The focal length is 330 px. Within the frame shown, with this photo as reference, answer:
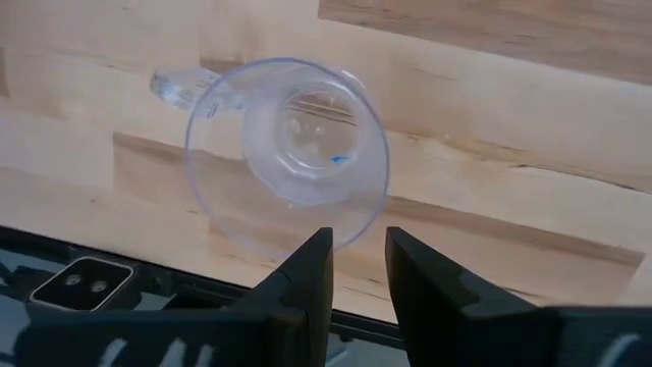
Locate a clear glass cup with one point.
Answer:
(287, 153)

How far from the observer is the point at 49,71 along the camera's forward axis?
0.658 ft

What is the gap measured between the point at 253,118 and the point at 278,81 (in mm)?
27

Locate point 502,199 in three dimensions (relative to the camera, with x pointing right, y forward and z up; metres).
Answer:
(0.101, 0.198, -0.009)

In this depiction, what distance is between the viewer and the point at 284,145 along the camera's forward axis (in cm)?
20.0

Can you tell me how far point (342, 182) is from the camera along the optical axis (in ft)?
0.67

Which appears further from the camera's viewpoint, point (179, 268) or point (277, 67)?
point (179, 268)

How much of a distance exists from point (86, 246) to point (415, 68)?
26.0 cm

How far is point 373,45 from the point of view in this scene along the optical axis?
0.17 meters

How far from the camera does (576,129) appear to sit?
17.7 centimetres

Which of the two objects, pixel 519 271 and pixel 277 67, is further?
pixel 519 271

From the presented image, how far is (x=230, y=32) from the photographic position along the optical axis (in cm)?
18.0

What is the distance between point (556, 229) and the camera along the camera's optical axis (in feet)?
0.66

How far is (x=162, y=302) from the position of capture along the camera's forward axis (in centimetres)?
24.5

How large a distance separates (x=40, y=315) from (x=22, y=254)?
88 mm

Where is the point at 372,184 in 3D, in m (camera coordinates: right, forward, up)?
(0.024, 0.203, 0.000)

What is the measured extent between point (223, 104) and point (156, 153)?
5.8 centimetres

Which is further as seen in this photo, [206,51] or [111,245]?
[111,245]
